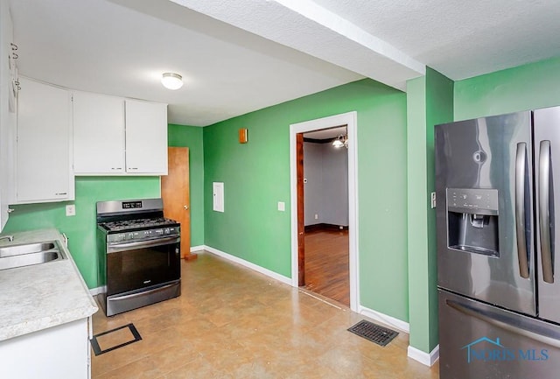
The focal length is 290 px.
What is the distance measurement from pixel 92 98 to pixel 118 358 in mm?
2756

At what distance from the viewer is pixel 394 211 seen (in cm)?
278

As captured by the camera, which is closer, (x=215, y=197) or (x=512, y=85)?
(x=512, y=85)

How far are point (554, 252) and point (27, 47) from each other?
365 centimetres

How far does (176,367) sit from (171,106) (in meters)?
3.15

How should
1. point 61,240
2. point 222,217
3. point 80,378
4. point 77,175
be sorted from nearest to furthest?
1. point 80,378
2. point 61,240
3. point 77,175
4. point 222,217

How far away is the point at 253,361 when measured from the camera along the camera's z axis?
7.56 feet

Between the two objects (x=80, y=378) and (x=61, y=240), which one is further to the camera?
(x=61, y=240)

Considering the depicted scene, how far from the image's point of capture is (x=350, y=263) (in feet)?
10.3

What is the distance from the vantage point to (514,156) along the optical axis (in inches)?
64.6

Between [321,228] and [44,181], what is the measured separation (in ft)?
19.9

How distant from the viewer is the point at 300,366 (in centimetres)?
224

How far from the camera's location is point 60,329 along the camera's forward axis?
127 centimetres

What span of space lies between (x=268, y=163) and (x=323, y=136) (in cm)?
340

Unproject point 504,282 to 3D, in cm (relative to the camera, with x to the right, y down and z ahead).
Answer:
(131, 54, 170)

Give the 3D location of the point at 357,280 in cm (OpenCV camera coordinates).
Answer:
(82, 97, 309)

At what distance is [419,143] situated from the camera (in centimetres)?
227

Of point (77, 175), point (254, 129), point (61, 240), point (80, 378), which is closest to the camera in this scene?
point (80, 378)

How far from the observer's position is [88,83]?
9.91ft

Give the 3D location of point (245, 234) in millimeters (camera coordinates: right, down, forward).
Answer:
(-554, 716, 4664)

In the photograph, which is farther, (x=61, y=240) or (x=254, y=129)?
(x=254, y=129)

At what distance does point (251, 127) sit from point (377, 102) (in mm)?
2091

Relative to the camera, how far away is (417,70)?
85.2 inches
